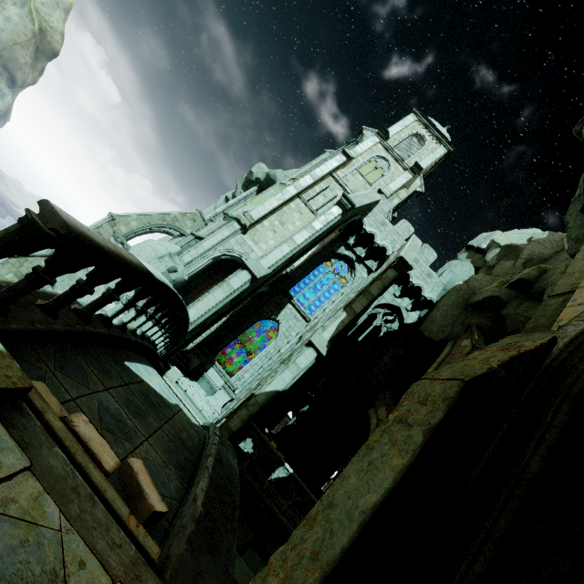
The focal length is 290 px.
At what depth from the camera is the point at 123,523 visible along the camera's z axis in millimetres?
2451

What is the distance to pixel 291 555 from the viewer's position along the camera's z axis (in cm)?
248

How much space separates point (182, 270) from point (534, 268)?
1996 centimetres

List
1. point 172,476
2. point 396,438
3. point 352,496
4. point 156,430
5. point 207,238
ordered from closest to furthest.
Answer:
point 352,496, point 396,438, point 172,476, point 156,430, point 207,238

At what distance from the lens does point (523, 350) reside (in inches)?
117

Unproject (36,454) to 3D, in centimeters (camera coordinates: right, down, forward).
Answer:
(-190, 121, 218)

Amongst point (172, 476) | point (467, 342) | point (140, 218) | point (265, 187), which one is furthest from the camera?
point (265, 187)

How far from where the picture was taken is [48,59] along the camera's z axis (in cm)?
4791

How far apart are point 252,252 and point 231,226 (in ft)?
6.90

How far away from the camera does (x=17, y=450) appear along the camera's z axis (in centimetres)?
186

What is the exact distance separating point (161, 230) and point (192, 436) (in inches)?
1045

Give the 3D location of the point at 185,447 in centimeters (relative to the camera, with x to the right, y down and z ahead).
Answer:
(-190, 278, 522)

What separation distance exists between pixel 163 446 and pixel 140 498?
4.91ft

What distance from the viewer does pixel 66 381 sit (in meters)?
3.54

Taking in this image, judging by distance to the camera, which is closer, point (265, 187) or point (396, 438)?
point (396, 438)

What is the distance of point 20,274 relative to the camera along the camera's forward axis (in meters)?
19.4

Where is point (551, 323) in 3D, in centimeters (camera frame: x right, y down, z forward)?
(321, 39, 361)

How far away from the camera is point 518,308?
15258mm

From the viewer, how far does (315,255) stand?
65.8 ft

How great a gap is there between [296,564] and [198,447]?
4.11 m

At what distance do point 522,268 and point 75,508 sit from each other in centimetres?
2403

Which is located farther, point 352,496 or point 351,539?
point 352,496
